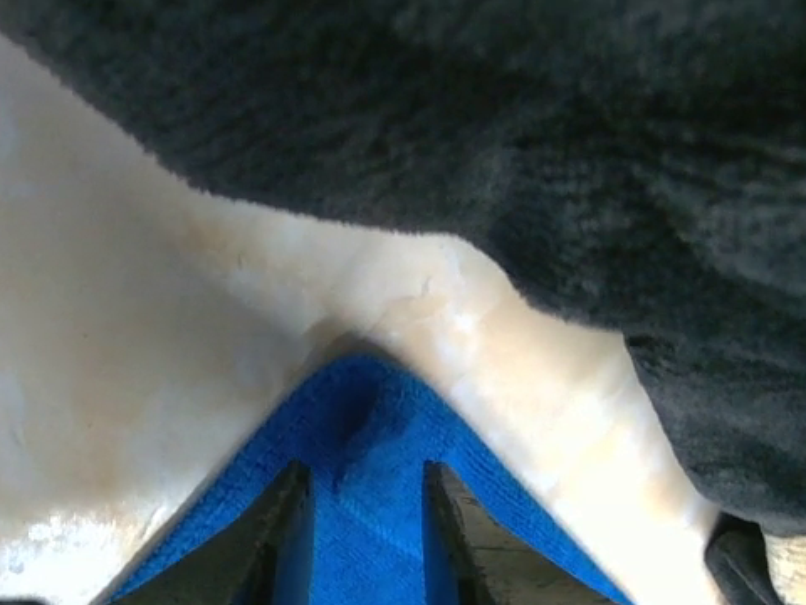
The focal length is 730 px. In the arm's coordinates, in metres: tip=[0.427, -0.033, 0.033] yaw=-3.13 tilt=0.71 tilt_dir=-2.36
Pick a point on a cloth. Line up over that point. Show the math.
Cloth: at (361, 424)
Where the gripper would land: (327, 449)
Offset right in the picture: about 0.008 m
Offset up in the picture: about 0.005 m
Picture right, in the arm's axes = (cos(yaw), sin(yaw)) = (cos(-3.13), sin(-3.13)) = (-1.000, -0.012)
Picture up, in the arm's axes = (-sin(yaw), cos(yaw)) = (0.012, -1.000)
Move = offset right * picture right + offset up * picture up = 0.008 * (-1.000, -0.012) + 0.005 * (0.012, -1.000) = (-0.008, -0.005) m
New position = tip + move = (0.427, -0.033) + (-0.008, -0.005) = (0.419, -0.038) m
Length of the move = sqrt((-0.008)^2 + (-0.005)^2) = 0.009 m
Lined up already (within 0.02 m)? 0.009 < 0.02, so yes
